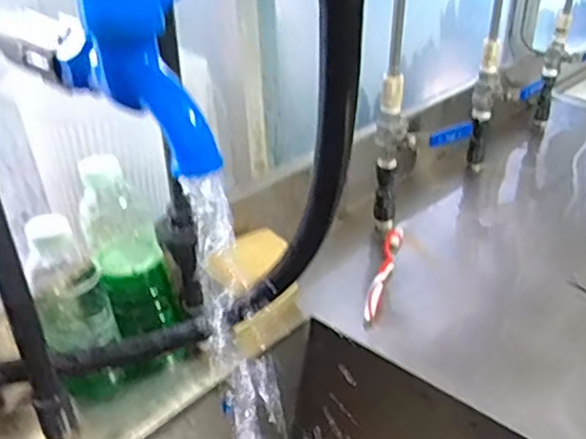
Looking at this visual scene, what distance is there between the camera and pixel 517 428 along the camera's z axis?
1.735ft

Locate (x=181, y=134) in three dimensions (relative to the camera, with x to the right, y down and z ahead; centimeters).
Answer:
(-4.3, -3.3, 26.0)

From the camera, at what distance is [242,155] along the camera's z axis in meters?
0.840

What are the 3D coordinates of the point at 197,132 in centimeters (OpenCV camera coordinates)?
(-3.7, -3.4, 26.2)

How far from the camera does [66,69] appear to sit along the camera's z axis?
0.284 m

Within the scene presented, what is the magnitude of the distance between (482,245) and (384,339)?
0.316 m

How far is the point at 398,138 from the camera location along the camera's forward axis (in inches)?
29.52

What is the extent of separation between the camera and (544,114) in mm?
1102

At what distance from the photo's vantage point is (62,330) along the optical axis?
1.825 feet

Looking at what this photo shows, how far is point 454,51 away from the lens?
1346 mm

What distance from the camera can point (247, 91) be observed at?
0.806 meters

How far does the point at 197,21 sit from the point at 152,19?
53.2cm

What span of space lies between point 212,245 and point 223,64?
0.554 meters

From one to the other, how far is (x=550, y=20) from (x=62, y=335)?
116.3cm

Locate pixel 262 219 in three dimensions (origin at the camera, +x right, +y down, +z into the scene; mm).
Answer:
(-33, 2, 767)

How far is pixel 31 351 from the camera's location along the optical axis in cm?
49.9

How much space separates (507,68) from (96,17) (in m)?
1.111
